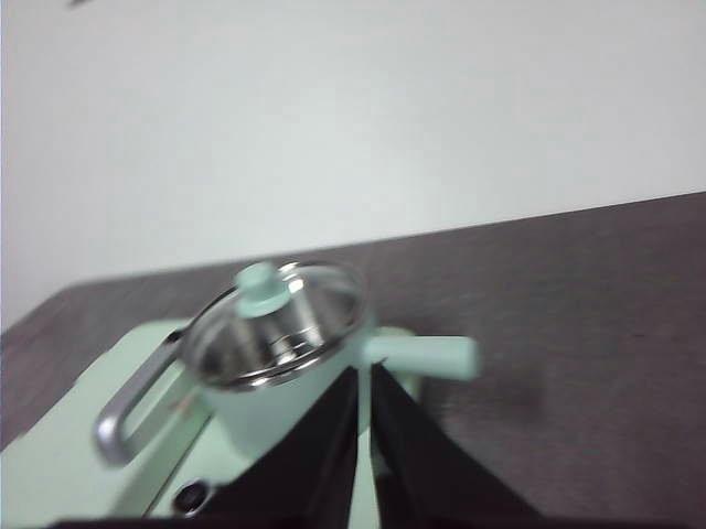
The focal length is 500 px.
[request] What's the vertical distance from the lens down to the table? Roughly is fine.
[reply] 349 millimeters
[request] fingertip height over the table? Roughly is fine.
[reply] 268 millimeters
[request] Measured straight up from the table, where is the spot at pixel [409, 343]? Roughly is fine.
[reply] 121 millimeters
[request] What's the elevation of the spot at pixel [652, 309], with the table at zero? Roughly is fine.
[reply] 0 millimeters
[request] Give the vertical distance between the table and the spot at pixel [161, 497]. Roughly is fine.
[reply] 59 millimeters
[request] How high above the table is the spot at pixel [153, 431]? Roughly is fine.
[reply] 92 millimeters
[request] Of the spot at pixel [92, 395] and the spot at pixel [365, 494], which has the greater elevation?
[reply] the spot at pixel [92, 395]
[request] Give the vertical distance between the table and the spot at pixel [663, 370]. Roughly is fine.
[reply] 0 millimeters
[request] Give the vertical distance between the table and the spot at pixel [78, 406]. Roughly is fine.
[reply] 90 millimeters
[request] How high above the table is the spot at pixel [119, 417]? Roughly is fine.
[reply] 123 millimeters
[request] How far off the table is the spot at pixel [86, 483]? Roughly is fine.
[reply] 91 millimeters
